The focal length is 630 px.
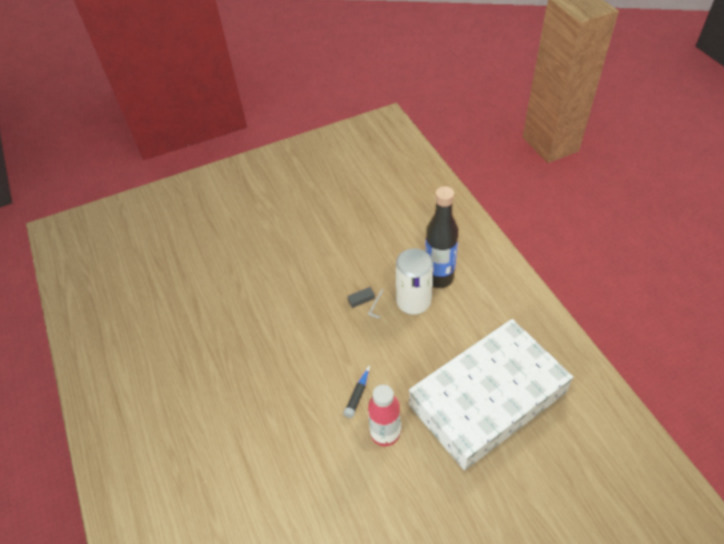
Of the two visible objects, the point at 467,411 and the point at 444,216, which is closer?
the point at 467,411

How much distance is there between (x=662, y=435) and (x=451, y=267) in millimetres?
462

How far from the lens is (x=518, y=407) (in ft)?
3.290

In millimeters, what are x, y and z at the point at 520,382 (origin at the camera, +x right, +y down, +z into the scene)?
(263, 182, 1031)

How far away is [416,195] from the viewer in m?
1.394

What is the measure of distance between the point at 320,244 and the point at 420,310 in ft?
0.889

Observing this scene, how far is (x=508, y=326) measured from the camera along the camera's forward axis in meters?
1.101

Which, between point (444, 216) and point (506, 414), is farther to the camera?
point (444, 216)

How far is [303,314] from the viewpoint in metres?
1.211

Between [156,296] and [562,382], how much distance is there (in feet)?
2.563

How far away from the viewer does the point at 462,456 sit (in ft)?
3.201

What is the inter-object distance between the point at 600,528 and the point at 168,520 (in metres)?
0.662

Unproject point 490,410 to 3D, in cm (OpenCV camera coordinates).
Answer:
(20.6, 22.2, 100.3)

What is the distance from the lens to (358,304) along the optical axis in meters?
1.211

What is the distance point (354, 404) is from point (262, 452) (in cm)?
17.0

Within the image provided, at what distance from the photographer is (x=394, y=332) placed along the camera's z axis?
1.172m

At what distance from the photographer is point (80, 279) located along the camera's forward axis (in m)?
1.295

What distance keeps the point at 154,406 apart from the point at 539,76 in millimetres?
1899

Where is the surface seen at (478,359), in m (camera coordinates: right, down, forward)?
(0.198, 0.149, 1.062)

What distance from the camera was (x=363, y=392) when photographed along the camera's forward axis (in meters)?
1.087
